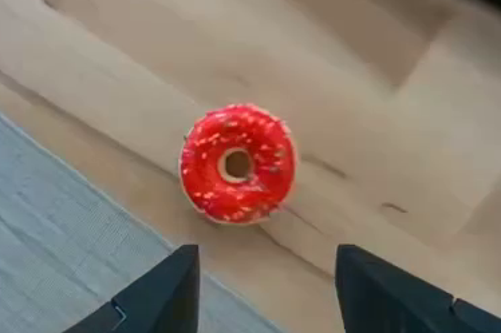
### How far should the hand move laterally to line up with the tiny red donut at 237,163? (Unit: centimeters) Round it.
I'd say 1 centimeter left.

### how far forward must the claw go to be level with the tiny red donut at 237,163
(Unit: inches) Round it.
Approx. 3 inches.

